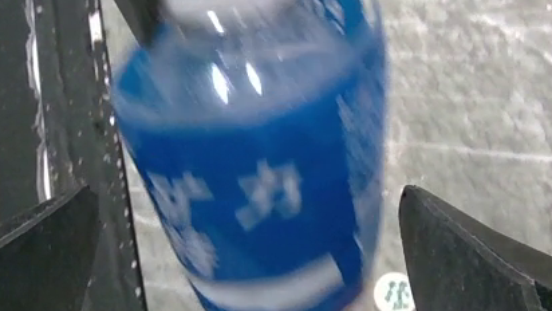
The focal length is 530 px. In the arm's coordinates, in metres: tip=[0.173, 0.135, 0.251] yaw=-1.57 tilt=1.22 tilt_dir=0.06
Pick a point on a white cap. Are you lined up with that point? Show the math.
White cap: at (394, 298)
Going straight down, the gripper lands at: (247, 199)
Error right in the picture ≈ 0.055 m
Error up in the picture ≈ -0.018 m
Picture right, in the arm's axes = (cos(yaw), sin(yaw)) = (cos(-1.57), sin(-1.57)) = (0.001, -1.000)
Picture up, in the arm's axes = (-sin(yaw), cos(yaw)) = (1.000, 0.001)
Move = error right × picture right + error up × picture up = 0.055 × (0.001, -1.000) + (-0.018) × (1.000, 0.001) = (-0.018, -0.055) m
New position = tip + move = (0.173, 0.135) + (-0.018, -0.055) = (0.155, 0.080) m
Distance to move = √((-0.018)² + (-0.055)²) = 0.058 m
Lined up (within 0.02 m)? 0.058 ≥ 0.02, so no
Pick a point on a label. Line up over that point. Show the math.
Label: at (269, 204)
Going straight down, the gripper lands at: (247, 199)
Error right in the picture ≈ 0.013 m
Error up in the picture ≈ -0.011 m
Picture right, in the arm's axes = (cos(yaw), sin(yaw)) = (cos(-1.57), sin(-1.57)) = (0.001, -1.000)
Picture up, in the arm's axes = (-sin(yaw), cos(yaw)) = (1.000, 0.001)
Move = error right × picture right + error up × picture up = 0.013 × (0.001, -1.000) + (-0.011) × (1.000, 0.001) = (-0.011, -0.013) m
New position = tip + move = (0.173, 0.135) + (-0.011, -0.013) = (0.162, 0.122) m
Distance to move = √((-0.011)² + (-0.013)²) = 0.017 m
Lined up before the move (within 0.02 m)? 0.017 < 0.02, so yes
